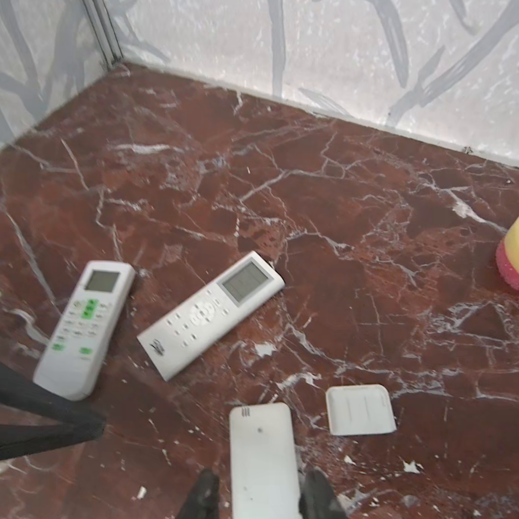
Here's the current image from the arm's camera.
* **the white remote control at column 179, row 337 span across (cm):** 5.4
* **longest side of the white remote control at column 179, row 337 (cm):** 15.2
